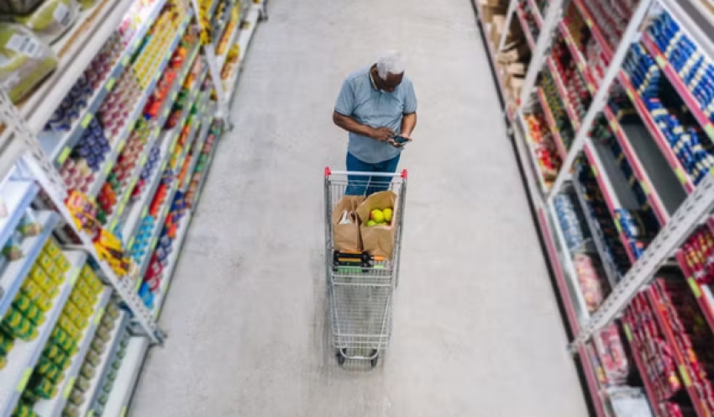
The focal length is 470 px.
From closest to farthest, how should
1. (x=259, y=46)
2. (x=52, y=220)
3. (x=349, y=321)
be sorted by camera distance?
(x=52, y=220) → (x=349, y=321) → (x=259, y=46)

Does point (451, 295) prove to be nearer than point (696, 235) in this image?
No

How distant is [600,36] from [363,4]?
466 centimetres

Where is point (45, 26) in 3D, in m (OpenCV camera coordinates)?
(-1.47, -0.86, 2.23)

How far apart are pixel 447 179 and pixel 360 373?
2.12 meters

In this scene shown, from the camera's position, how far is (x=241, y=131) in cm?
500

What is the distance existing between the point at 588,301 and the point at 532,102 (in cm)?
217

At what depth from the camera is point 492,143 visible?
195 inches

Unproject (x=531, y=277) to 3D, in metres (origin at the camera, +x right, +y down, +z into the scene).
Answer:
(1.40, 0.55, 3.80)

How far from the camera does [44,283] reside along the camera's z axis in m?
2.28

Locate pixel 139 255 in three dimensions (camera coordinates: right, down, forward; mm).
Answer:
(-1479, 318, 3215)

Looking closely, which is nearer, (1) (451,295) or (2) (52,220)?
(2) (52,220)

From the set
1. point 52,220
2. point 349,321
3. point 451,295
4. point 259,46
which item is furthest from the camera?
point 259,46

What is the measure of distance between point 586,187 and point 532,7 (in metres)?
2.08

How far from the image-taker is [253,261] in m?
3.84

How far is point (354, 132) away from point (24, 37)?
1.77 m

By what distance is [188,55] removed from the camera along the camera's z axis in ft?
13.1

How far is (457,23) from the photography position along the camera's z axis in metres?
6.83

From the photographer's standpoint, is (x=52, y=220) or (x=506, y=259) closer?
(x=52, y=220)

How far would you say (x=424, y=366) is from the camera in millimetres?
3264

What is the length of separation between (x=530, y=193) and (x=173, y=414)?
342 centimetres

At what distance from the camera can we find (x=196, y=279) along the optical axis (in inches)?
147

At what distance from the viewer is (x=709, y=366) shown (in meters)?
2.39
